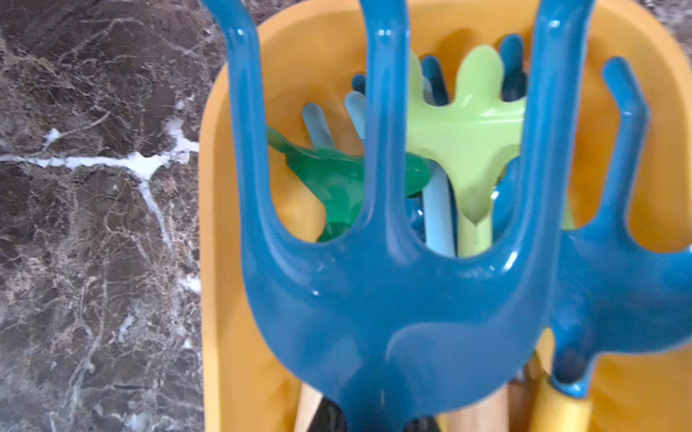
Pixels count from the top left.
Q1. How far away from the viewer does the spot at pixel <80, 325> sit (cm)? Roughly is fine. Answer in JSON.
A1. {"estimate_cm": 21}

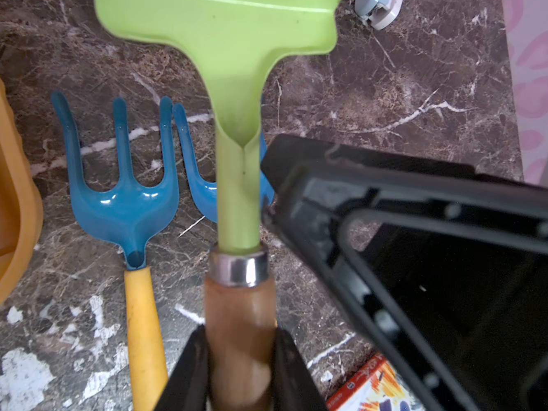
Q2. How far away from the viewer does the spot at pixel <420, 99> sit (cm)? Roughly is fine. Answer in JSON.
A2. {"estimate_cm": 35}

